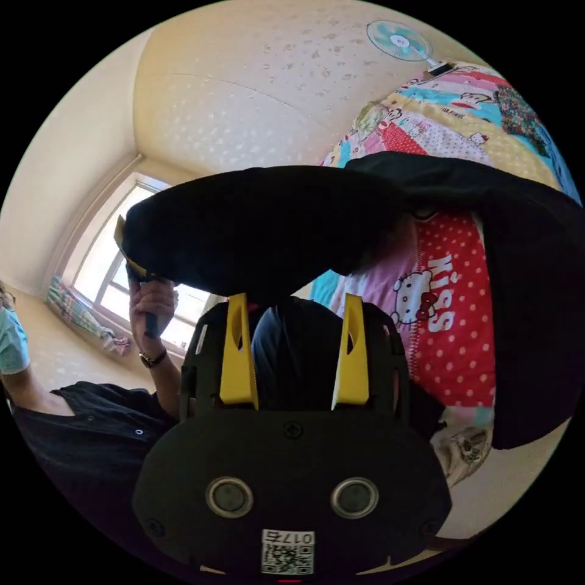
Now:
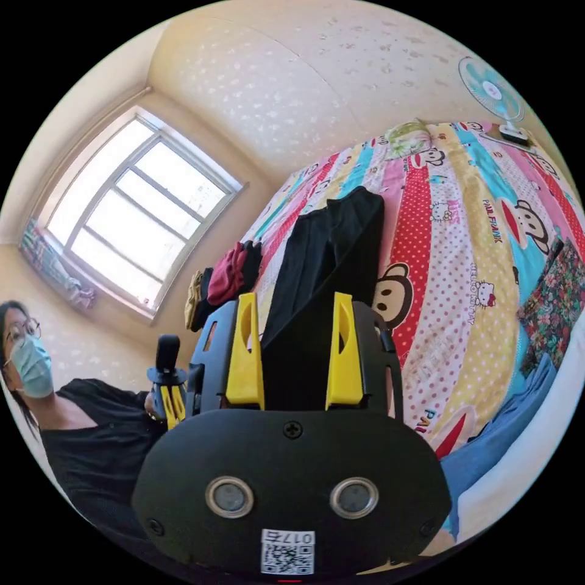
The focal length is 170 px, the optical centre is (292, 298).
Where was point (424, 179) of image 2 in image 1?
[394, 128]
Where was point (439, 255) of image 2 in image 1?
[431, 147]
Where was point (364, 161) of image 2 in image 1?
[346, 152]
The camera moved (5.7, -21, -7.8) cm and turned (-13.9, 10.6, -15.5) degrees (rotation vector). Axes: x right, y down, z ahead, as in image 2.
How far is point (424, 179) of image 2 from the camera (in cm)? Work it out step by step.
Same point in image 1: (394, 128)
Lens distortion: too large to triangulate
Depth by eye ≈ 37.3 cm
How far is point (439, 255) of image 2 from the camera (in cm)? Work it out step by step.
Same point in image 1: (431, 147)
Lens distortion: too large to triangulate
Depth by eye ≈ 27.4 cm
